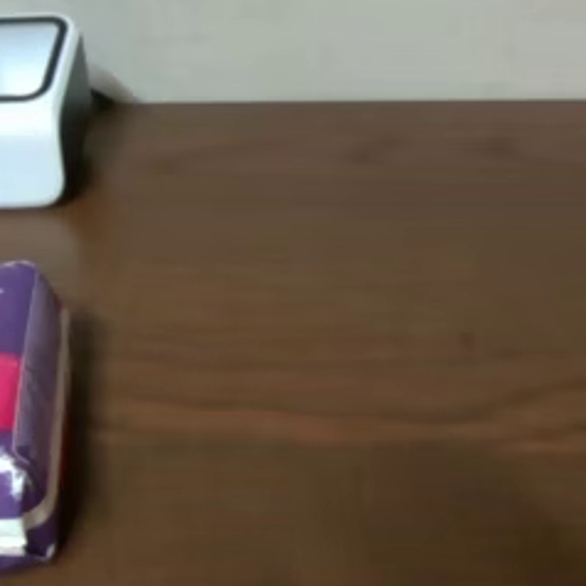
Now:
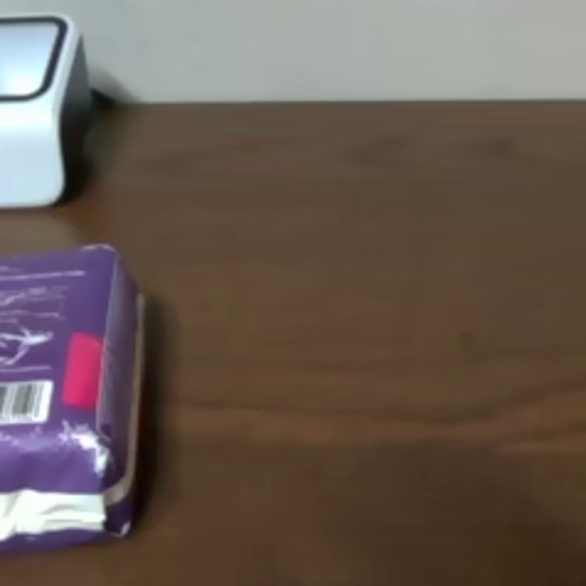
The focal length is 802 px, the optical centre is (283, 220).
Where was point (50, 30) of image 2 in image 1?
[50, 30]
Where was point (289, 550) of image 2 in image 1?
[288, 551]
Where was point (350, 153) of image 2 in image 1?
[350, 153]
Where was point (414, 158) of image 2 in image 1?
[414, 158]
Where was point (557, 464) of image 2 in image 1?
[557, 464]
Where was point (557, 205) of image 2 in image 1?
[557, 205]
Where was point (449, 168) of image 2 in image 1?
[449, 168]
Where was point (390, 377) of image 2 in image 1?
[389, 378]
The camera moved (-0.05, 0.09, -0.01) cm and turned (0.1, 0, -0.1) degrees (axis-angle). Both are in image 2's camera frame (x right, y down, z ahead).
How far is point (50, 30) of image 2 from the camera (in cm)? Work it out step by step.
Match in image 1: (50, 30)
Lens distortion: small
With the camera's turn undone = (50, 30) rotated by (-0.1, 0, 0.1) degrees = (50, 31)
Disparity in y = 31 - 30 = 1 px, too small to triangulate
Estimated depth: about 52.0 cm
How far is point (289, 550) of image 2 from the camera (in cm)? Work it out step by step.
Match in image 1: (288, 551)
Lens distortion: small
With the camera's turn undone = (288, 551) rotated by (-0.1, 0, 0.1) degrees = (287, 553)
Disparity in y = 553 - 550 = 3 px, too small to triangulate
Estimated depth: about 28.1 cm
